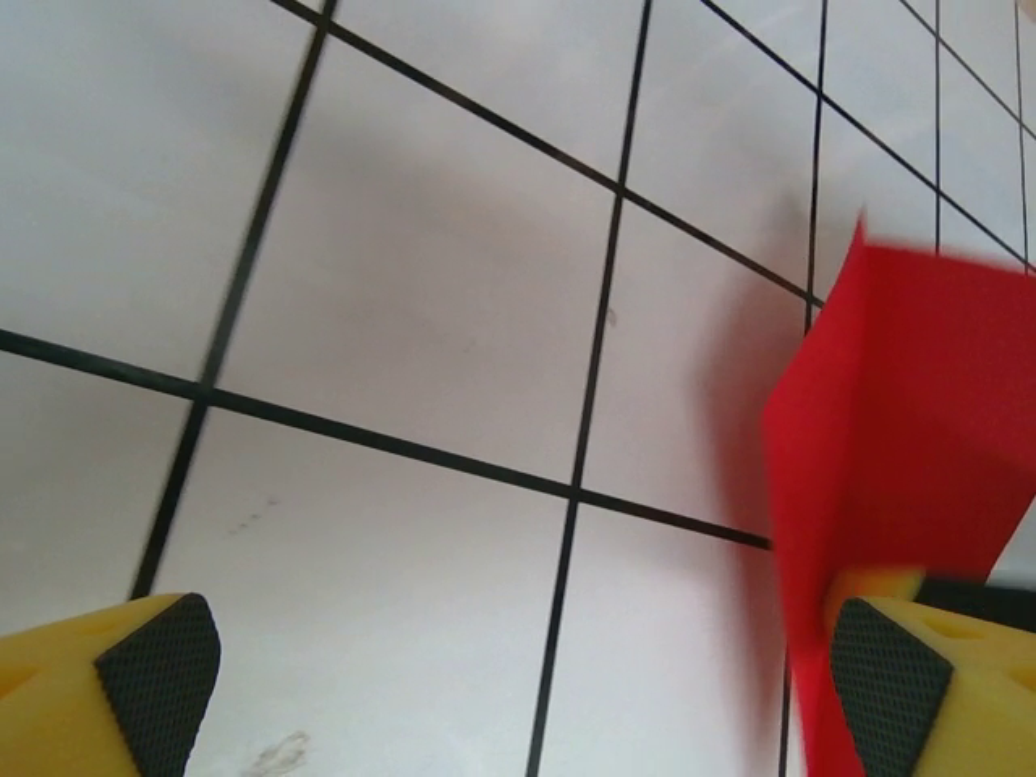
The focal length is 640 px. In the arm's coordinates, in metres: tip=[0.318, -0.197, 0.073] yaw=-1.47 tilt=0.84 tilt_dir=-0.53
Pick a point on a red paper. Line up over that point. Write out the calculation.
Red paper: pixel (900, 413)
Where the gripper would land: (367, 584)
Gap right in the image: about 0.178 m
Gap up in the image: about 0.049 m
Image right, in the arm's axes = (cos(yaw), sin(yaw)) = (cos(-1.47), sin(-1.47)) = (0.101, -0.995)
Image up, in the arm's axes = (-sin(yaw), cos(yaw)) = (0.995, 0.101)
Move = gap right * image right + gap up * image up = 0.178 * (0.101, -0.995) + 0.049 * (0.995, 0.101) = (0.067, -0.172) m
Target = tip + move = (0.318, -0.197) + (0.067, -0.172) = (0.385, -0.369) m
Distance to move = sqrt(0.067^2 + (-0.172)^2) = 0.185 m
Already lined up (within 0.02 m)? 0.185 >= 0.02, so no
